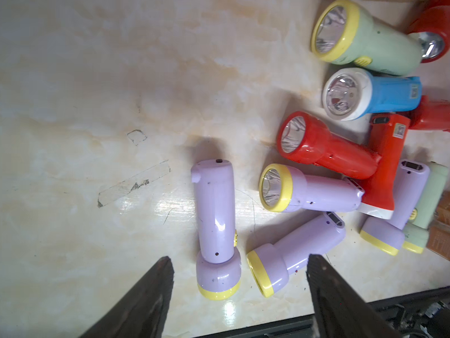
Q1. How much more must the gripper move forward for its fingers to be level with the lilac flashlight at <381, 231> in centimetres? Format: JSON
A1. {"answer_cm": 12.1}

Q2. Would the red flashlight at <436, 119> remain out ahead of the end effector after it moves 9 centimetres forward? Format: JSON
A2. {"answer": true}

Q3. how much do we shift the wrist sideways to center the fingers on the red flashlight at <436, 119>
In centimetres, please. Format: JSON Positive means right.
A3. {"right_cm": 24.2}

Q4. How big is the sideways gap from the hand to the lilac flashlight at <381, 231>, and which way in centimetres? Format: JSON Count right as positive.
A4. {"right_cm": 19.0}

